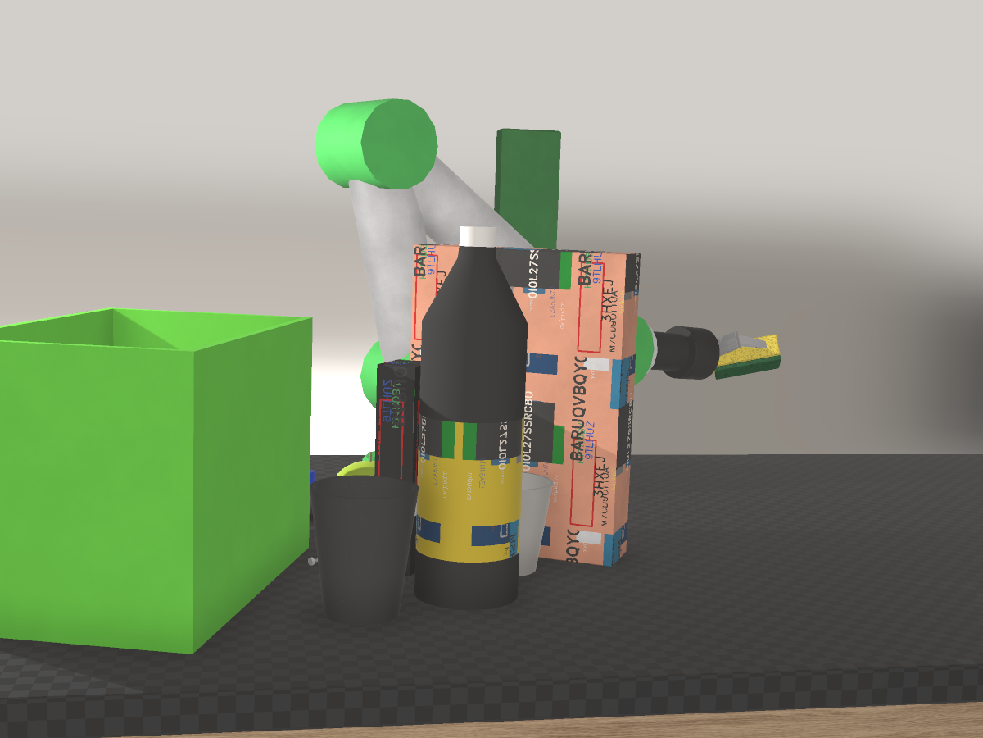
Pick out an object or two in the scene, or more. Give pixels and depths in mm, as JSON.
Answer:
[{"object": "sponge", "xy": [749, 359], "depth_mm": 1768}]

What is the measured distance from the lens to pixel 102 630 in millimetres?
930

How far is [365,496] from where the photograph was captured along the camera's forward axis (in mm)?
1054

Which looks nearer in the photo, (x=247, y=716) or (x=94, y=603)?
(x=247, y=716)

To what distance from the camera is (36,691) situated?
33.20 inches

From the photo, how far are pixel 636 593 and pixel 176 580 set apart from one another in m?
0.40

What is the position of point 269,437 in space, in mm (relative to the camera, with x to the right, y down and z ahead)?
(-187, 58, 1079)

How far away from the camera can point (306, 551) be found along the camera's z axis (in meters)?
1.20

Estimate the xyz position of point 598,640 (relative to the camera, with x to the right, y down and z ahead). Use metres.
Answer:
(0.082, 0.209, 0.983)

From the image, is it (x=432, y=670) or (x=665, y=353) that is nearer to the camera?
(x=432, y=670)

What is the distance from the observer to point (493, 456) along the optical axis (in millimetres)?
1033

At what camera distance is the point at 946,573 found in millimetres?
1203

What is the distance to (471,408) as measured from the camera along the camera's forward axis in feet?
3.36

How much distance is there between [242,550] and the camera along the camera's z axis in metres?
1.02

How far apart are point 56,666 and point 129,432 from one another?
16.9 centimetres

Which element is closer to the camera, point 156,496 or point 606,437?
point 156,496

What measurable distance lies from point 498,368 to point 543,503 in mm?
172

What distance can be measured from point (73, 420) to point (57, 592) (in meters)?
0.13
